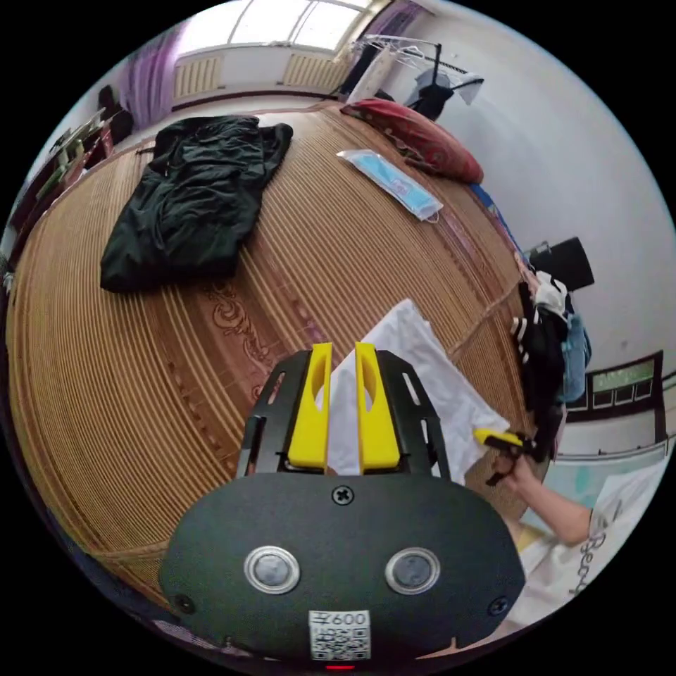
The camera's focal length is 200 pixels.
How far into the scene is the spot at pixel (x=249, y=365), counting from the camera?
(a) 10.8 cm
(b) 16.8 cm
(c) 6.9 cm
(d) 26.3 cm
d

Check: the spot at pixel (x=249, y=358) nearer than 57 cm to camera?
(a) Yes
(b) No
a

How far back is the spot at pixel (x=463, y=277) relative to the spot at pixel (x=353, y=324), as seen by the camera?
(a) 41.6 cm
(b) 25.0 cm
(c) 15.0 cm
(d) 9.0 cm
c

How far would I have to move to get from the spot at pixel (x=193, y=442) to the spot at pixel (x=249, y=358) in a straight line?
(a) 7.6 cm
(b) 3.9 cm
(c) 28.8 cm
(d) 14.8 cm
d

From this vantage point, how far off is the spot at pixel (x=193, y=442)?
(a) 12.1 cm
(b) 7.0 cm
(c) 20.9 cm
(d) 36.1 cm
c

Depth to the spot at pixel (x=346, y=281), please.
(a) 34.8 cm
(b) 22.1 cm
a

